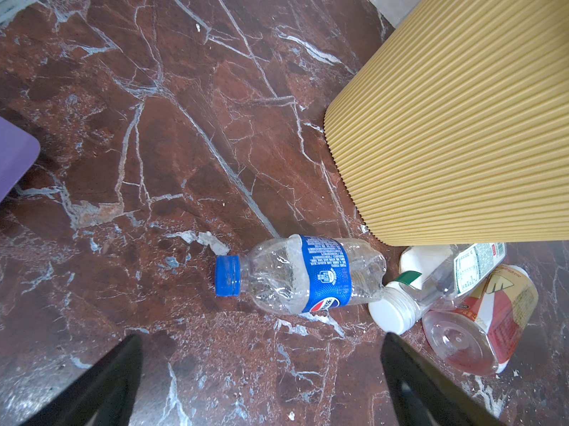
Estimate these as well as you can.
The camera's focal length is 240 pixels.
Q: Picture this frame reflected across its vertical center line. On which side of the crushed blue-labelled bottle located at (302, 274), left or right, does the red-and-yellow labelled bottle located at (482, 317) land?
1) right 2) left
A: 2)
Q: Want the red-and-yellow labelled bottle located at (482, 317) closer to the image centre? Push it from which side, left or right?
1) right 2) left
A: 1)
